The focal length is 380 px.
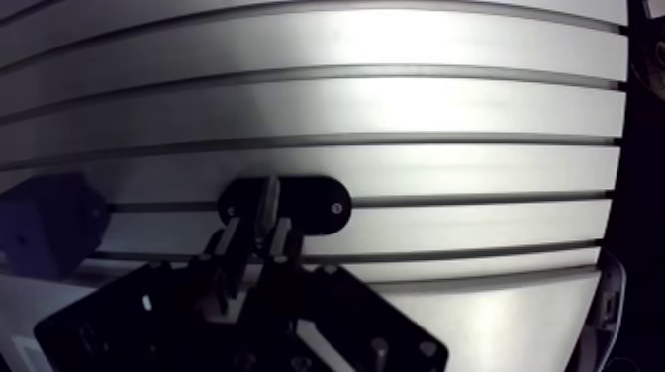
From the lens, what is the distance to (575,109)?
0.256 meters

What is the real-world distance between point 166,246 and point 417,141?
231 millimetres

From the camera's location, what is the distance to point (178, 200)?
299mm

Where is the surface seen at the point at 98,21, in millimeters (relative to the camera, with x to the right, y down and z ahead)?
(-190, -144, 246)

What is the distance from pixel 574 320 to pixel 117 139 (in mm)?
463

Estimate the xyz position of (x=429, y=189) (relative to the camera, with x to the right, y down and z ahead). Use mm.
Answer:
(78, -5, 286)

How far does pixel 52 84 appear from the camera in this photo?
0.265 m

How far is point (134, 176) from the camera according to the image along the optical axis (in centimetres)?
29.3

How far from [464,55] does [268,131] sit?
0.155m

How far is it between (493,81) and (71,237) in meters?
0.366

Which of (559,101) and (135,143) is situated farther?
(135,143)

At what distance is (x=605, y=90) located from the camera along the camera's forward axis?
0.248 metres

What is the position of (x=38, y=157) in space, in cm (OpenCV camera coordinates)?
(-28.5, -3.8, 29.1)

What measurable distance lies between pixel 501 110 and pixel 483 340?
0.214 meters

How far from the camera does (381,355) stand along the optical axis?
0.094 m

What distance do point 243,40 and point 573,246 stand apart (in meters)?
0.338

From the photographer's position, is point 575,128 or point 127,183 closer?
point 575,128

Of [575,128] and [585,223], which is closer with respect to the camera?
[575,128]

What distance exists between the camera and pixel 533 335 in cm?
32.1

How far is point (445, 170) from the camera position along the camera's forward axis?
28.1cm

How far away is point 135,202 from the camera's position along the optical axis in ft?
1.000
